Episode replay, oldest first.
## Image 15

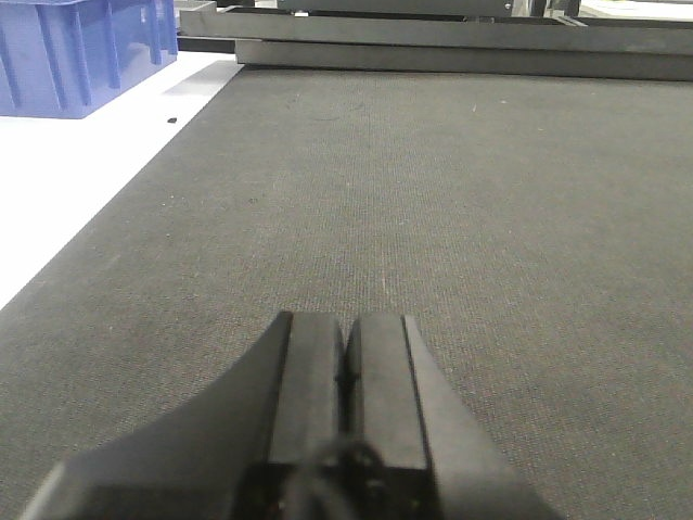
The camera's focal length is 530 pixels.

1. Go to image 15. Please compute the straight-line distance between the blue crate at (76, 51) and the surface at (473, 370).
70.8 cm
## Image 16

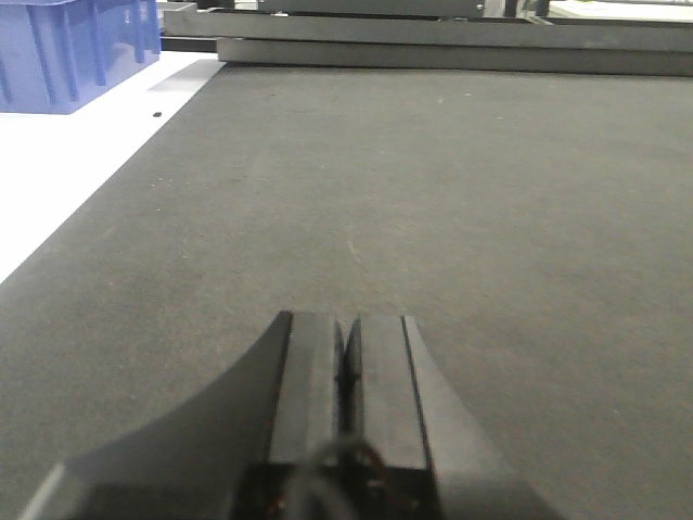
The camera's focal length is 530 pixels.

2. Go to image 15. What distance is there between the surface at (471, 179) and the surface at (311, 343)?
45.3 cm
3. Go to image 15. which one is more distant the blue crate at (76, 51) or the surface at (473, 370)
The blue crate at (76, 51)
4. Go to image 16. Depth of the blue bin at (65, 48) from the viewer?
76.3 cm
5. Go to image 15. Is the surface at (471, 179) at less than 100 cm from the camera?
Yep
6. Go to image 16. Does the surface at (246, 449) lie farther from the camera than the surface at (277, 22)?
Nope
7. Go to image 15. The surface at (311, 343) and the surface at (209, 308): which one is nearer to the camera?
The surface at (311, 343)
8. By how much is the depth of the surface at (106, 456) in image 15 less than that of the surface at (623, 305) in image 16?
28.9 cm
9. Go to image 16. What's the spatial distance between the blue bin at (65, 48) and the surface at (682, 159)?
82.3 cm
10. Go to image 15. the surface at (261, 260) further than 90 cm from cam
Nope
